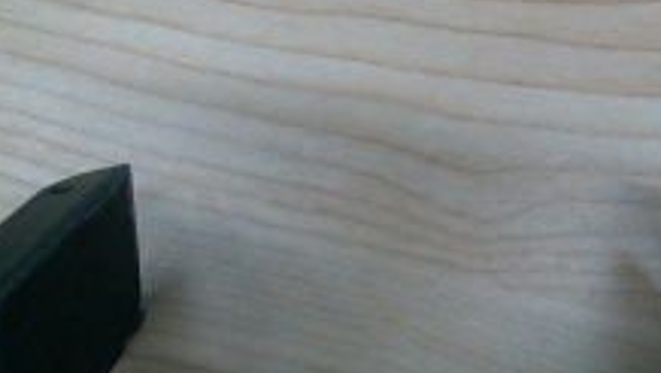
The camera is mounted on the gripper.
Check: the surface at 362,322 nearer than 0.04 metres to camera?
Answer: Nope.
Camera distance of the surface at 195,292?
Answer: 0.103 metres.
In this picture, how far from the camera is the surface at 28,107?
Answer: 0.119 metres.
